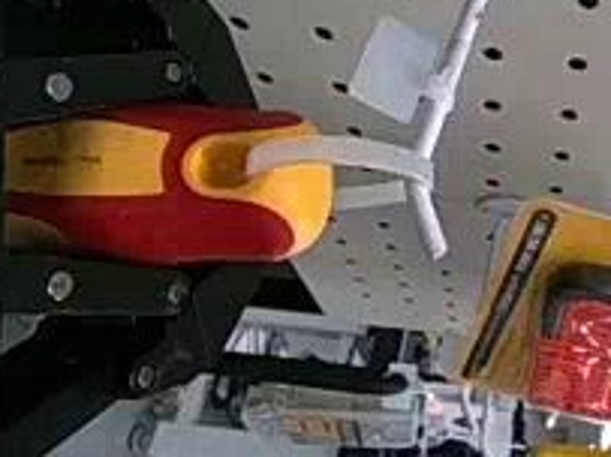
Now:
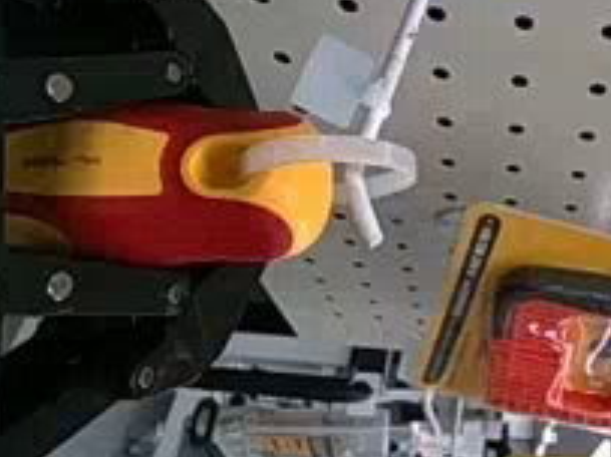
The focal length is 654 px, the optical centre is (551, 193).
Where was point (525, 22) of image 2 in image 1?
[589, 0]
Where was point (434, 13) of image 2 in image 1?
out of view
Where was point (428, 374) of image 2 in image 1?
[468, 369]
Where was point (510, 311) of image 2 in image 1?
[561, 310]
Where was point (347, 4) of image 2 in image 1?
out of view
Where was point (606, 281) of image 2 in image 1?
out of view
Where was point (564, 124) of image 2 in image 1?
out of view
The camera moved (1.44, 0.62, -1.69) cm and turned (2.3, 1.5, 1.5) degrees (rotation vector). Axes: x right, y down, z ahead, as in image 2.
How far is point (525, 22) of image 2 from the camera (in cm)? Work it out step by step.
Match in image 1: (589, 0)
Lens distortion: small
Corrected for the turn = (589, 0) rotated by (-2.3, -1.5, -1.5) degrees = (567, 28)
Shift in x = 567 - 525 = 42 px
Pixels from centre = 567 - 551 = 16 px
Depth = (focal length * move right - pixels from centre * move ahead) / shift = (654 * 1.44 - 16 * (-1.69)) / 42 = (941.76 - (-27.04)) / 42 = 968.8 / 42 = 23.1 cm
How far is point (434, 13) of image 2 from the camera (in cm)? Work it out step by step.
Match in image 1: out of view, so can't triangulate
Depth: about 22.8 cm
